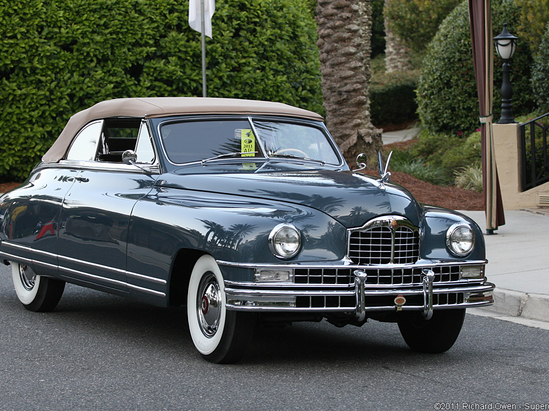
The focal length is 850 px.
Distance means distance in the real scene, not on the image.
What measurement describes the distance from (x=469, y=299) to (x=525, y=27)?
17.0 metres

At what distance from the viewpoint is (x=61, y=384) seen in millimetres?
5130

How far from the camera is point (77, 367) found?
18.2 feet

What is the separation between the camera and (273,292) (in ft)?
16.8

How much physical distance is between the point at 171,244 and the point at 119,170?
120cm

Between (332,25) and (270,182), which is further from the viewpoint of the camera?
(332,25)

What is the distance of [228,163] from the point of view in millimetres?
6402

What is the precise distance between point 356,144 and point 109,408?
10264 millimetres

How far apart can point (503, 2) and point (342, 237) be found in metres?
18.1

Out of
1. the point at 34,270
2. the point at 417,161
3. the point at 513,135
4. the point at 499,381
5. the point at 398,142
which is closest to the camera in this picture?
the point at 499,381

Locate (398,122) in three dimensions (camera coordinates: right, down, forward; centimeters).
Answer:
(457, -306, 3132)

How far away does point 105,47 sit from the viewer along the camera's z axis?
1577 centimetres

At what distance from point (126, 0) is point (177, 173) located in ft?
34.1

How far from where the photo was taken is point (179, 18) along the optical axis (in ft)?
53.2

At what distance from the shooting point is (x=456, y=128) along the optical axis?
2067cm

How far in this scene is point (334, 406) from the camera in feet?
15.3

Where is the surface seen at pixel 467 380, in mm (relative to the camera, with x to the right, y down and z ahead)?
(1202, 1086, 5292)

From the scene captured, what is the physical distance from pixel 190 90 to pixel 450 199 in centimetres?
555

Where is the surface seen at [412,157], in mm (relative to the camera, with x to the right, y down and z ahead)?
(3004, -1036, 18539)

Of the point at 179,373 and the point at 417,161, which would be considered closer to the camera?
the point at 179,373

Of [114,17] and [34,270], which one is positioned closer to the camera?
[34,270]

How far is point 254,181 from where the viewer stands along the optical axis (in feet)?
18.8

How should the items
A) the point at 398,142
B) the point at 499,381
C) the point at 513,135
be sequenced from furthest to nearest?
1. the point at 398,142
2. the point at 513,135
3. the point at 499,381
